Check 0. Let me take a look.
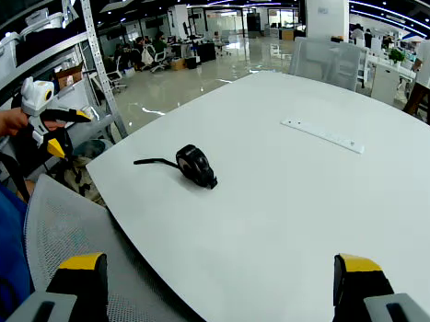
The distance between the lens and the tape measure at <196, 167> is 432 mm.
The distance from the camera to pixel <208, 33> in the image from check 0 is 5701 mm.
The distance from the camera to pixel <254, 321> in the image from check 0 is 222 mm.
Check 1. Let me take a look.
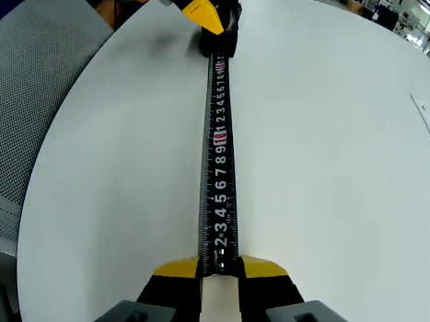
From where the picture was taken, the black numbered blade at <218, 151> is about 144 mm away.
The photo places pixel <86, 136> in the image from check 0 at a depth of 966 mm.
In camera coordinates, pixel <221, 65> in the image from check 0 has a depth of 4549 mm.
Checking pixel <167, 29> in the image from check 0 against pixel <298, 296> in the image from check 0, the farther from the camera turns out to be pixel <167, 29> in the image from check 0.
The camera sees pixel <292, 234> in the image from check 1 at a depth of 132 mm.
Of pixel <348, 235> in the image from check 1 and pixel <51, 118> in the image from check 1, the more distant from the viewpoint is pixel <51, 118> in the image from check 1.
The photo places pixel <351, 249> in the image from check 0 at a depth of 279 mm.
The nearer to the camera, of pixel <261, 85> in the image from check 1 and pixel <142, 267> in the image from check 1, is pixel <142, 267> in the image from check 1.
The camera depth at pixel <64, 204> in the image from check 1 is 147 mm.
